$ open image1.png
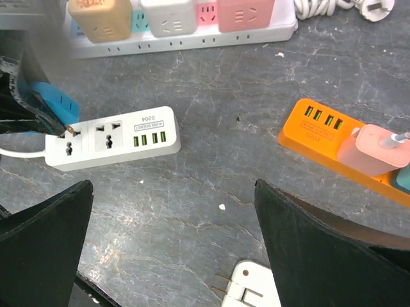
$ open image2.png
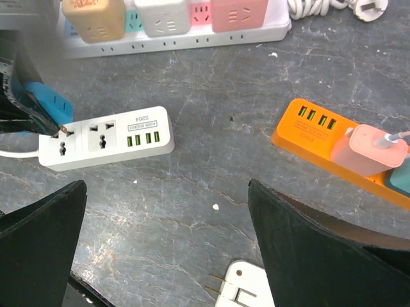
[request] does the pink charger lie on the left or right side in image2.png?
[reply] right
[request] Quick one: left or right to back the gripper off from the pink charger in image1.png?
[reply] left
